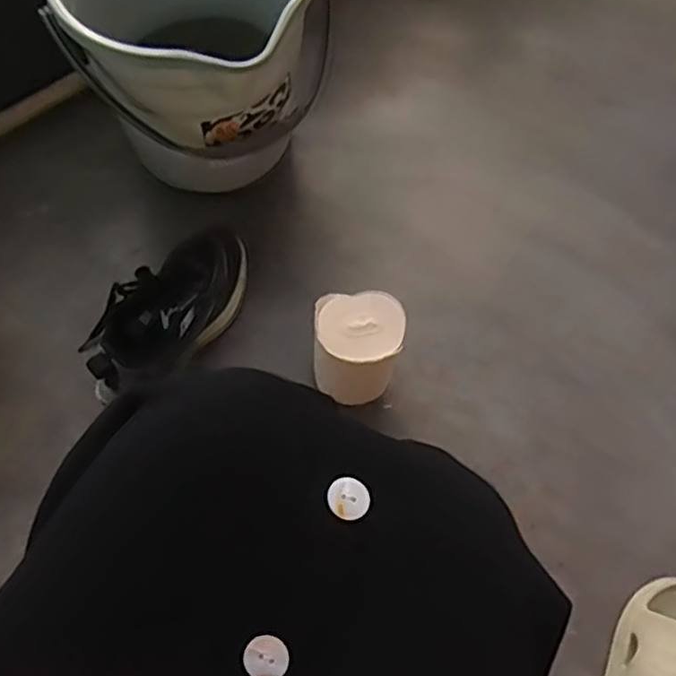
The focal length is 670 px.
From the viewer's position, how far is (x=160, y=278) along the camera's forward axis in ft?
2.475

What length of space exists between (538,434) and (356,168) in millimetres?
439

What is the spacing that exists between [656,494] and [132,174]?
76.1 cm

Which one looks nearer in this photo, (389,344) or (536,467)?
(389,344)

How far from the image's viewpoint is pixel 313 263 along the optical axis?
0.890m

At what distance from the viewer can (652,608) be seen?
70.7cm

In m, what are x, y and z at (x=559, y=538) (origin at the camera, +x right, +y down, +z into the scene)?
(0.239, 0.220, 0.749)

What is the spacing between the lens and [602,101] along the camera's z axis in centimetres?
100.4

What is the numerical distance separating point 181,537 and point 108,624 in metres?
0.060

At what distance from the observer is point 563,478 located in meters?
0.769

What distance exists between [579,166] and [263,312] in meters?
0.491

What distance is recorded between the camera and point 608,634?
28.05 inches

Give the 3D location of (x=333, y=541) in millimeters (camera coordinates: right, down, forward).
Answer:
(-4, 118, 385)

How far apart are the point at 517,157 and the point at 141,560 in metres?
0.800

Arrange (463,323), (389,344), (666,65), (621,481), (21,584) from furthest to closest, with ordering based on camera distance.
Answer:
1. (666,65)
2. (463,323)
3. (621,481)
4. (389,344)
5. (21,584)

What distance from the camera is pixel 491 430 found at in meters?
0.796

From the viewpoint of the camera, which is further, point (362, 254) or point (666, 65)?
point (666, 65)

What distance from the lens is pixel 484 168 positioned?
3.153 ft

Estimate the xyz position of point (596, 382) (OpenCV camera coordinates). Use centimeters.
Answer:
(30.2, 5.3, 81.7)

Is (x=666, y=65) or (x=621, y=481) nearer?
(x=621, y=481)

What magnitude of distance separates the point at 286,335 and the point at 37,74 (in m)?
0.525

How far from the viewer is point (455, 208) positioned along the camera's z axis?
93.8 cm

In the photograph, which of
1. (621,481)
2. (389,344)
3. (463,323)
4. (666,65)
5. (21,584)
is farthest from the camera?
(666,65)
